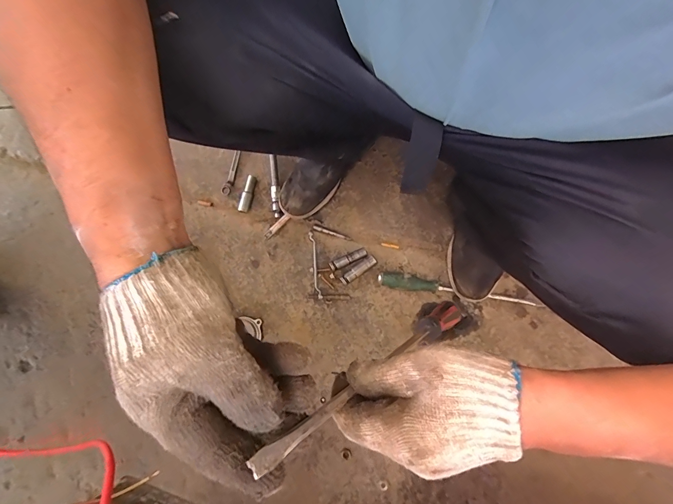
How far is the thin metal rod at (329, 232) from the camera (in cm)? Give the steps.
Edge pixels: (312, 226), (351, 239)
Real size across the line of sight ≈ 8.5 cm
Size in the image = √((351 - 312)² + (239 - 226)²) = 41 px
Focal length ≈ 330 px
Distance from the camera = focal length × real size / size in the image = 330 × 8.5 / 41 = 68.4 cm
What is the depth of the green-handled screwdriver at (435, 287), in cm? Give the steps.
Edge pixels: (378, 279), (542, 304)
Real size across the line of sight ≈ 31.6 cm
Size in the image = √((542 - 378)² + (304 - 279)²) = 166 px
Distance from the camera = focal length × real size / size in the image = 330 × 31.6 / 166 = 62.8 cm
